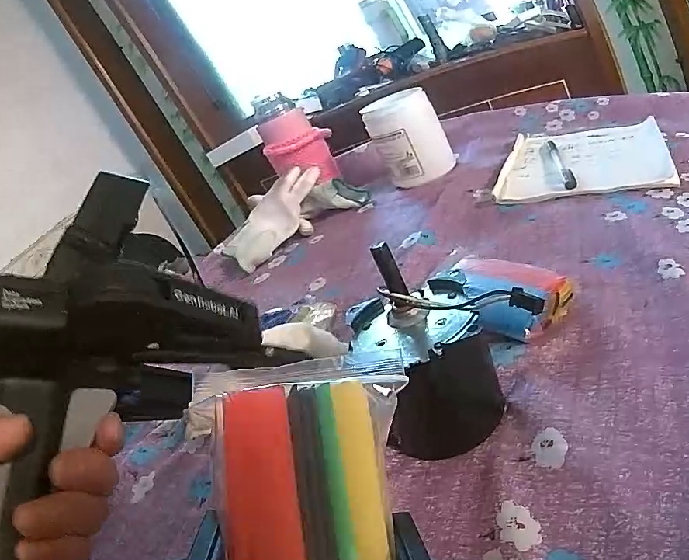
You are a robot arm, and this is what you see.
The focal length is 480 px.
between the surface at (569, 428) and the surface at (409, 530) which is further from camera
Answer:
the surface at (569, 428)
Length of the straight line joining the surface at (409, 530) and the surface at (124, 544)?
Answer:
approx. 21.9 centimetres
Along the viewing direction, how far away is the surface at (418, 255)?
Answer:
approx. 38.9 centimetres
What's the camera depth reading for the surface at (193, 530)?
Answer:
approx. 21.9 centimetres
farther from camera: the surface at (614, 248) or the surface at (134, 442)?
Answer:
the surface at (134, 442)
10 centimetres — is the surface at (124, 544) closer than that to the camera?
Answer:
no
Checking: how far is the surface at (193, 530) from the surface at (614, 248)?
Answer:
approx. 30.6 centimetres
